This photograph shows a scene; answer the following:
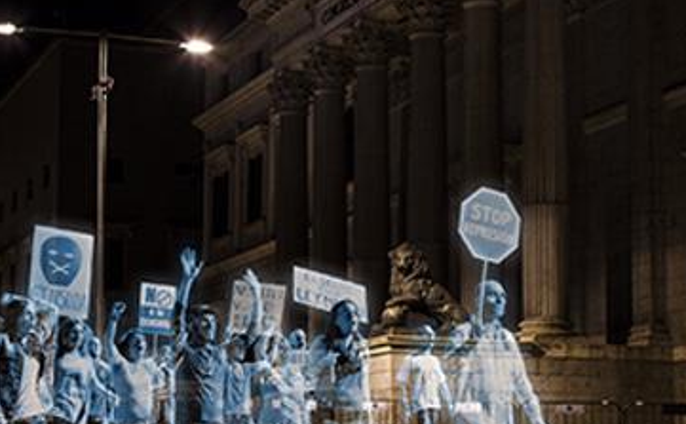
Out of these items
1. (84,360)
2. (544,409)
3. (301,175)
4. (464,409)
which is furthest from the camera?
(301,175)

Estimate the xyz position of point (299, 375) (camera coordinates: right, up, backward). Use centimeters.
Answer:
(-51, -192, -2099)

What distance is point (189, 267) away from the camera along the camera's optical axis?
22.1m

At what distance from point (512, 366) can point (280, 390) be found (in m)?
5.90

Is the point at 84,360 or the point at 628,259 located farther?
the point at 628,259

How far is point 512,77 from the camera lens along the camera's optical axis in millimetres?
47971

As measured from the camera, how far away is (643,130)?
40.5m

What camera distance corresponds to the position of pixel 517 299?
45750 mm

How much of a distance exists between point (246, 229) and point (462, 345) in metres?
51.0

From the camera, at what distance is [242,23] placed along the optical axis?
67781 millimetres

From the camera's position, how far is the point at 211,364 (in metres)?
19.9

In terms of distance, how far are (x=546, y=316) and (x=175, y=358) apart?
13990mm

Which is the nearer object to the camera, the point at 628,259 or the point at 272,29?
the point at 628,259

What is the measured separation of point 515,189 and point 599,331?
640 cm

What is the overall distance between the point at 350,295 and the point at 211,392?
352 inches

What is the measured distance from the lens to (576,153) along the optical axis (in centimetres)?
4390

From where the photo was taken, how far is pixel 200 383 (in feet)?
66.4

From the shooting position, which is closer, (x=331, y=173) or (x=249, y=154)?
(x=331, y=173)

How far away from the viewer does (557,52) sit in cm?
3922

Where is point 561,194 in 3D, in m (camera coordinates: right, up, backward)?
(4.76, 0.37, -38.65)

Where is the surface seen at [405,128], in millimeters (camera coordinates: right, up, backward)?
(1889, 2518, -53542)

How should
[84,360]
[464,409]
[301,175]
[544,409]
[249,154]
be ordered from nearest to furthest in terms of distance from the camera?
[464,409] < [84,360] < [544,409] < [301,175] < [249,154]

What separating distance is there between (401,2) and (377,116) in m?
4.15
